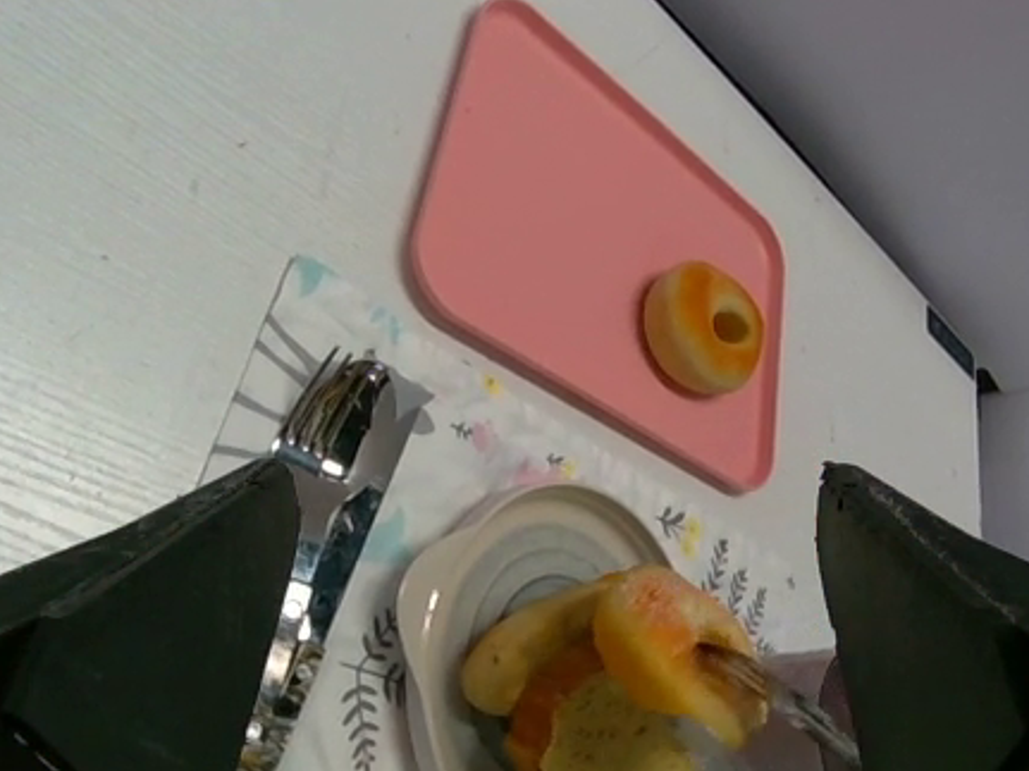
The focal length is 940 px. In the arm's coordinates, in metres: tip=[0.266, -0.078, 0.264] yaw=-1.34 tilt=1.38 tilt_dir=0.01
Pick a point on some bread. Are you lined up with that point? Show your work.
Bread: pixel (703, 323)
Spot straight below the gripper: (9, 625)
Gap right in the image ~ 0.323 m
Gap up in the image ~ 0.210 m
Image right, in the arm's axes = (cos(yaw), sin(yaw)) = (cos(-1.34), sin(-1.34)) = (0.229, -0.973)
Image up, in the arm's axes = (-sin(yaw), cos(yaw)) = (0.973, 0.229)
Move = gap right * image right + gap up * image up = 0.323 * (0.229, -0.973) + 0.210 * (0.973, 0.229) = (0.278, -0.266) m
Goal = tip + move = (0.266, -0.078) + (0.278, -0.266) = (0.544, -0.344) m
Length of the move = sqrt(0.278**2 + (-0.266)**2) = 0.385 m
Lined up (within 0.02 m)? 0.385 >= 0.02, so no
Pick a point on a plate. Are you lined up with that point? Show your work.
Plate: pixel (533, 543)
Spot straight below the gripper: (9, 625)
Gap right in the image ~ 0.220 m
Gap up in the image ~ 0.063 m
Image right, in the arm's axes = (cos(yaw), sin(yaw)) = (cos(-1.34), sin(-1.34)) = (0.229, -0.973)
Image up, in the arm's axes = (-sin(yaw), cos(yaw)) = (0.973, 0.229)
Move = gap right * image right + gap up * image up = 0.220 * (0.229, -0.973) + 0.063 * (0.973, 0.229) = (0.112, -0.200) m
Goal = tip + move = (0.266, -0.078) + (0.112, -0.200) = (0.378, -0.278) m
Length of the move = sqrt(0.112**2 + (-0.200)**2) = 0.229 m
Lined up (within 0.02 m)? 0.229 >= 0.02, so no
